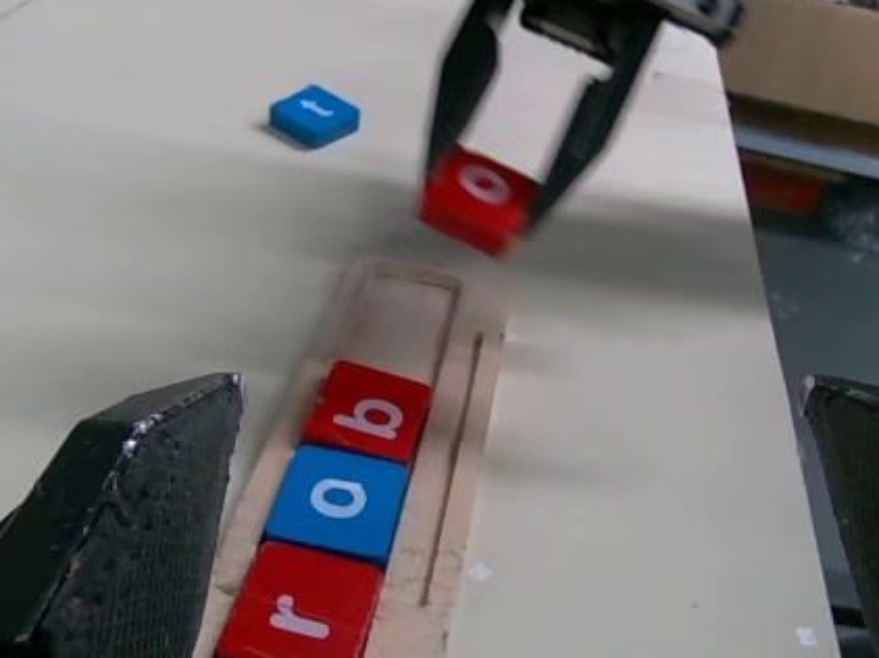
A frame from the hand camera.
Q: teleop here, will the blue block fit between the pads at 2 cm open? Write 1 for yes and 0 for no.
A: 0
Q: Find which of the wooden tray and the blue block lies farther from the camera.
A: blue block
